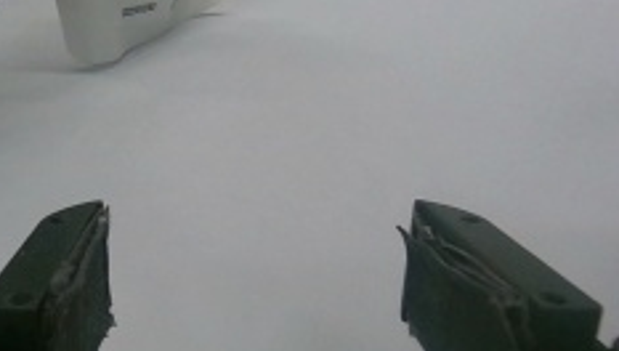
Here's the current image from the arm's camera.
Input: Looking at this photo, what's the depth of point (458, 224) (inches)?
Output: The depth is 3.7 in.
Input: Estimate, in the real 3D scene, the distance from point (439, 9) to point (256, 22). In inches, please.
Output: 3.7 in
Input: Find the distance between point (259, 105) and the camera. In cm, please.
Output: Point (259, 105) sits about 25.5 cm away.
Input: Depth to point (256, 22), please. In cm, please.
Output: 32.4 cm or so.
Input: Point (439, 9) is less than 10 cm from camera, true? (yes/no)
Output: no
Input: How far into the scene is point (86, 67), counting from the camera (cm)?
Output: 30.7 cm or so.
